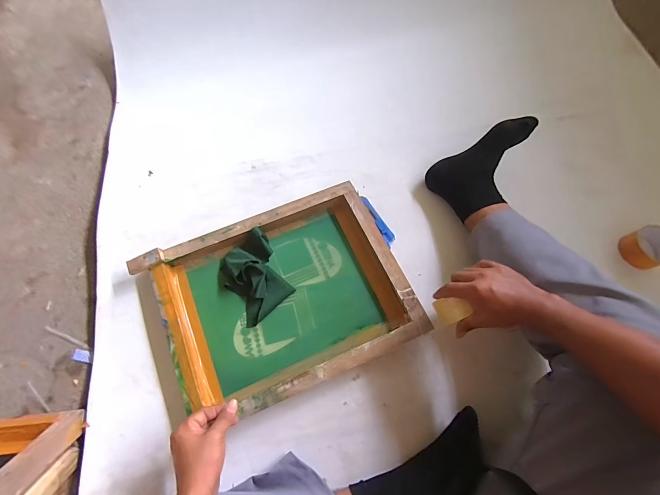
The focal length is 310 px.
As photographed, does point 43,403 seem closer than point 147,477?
No

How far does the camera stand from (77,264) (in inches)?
26.98

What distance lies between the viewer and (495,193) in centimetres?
64.3

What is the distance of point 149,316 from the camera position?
0.610 meters

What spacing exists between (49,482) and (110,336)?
230 mm

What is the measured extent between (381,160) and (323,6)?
49.2 cm

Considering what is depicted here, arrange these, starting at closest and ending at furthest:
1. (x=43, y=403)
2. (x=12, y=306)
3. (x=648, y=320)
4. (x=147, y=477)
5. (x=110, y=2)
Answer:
1. (x=648, y=320)
2. (x=147, y=477)
3. (x=43, y=403)
4. (x=12, y=306)
5. (x=110, y=2)

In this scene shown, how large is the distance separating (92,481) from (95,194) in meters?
0.589

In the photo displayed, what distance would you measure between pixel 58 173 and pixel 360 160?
29.07 inches

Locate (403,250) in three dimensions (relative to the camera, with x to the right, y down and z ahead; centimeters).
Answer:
(15.9, 0.7, 67.8)

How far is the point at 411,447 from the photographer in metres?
0.547

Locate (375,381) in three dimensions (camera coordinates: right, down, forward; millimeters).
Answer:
(87, 255, 593)

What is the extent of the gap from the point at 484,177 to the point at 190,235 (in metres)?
0.635

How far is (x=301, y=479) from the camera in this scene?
0.520 m

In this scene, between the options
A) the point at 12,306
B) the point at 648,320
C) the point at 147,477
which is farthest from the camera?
the point at 12,306

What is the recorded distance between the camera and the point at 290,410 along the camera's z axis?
0.575m

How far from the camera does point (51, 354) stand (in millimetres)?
620

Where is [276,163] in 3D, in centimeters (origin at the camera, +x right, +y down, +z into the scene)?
(-12.8, -20.1, 75.2)

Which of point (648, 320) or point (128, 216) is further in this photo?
point (128, 216)

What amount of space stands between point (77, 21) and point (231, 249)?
91.3cm

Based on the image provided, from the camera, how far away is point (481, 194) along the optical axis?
2.139 ft

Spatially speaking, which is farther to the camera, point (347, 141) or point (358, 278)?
point (347, 141)

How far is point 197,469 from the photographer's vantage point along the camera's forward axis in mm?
412
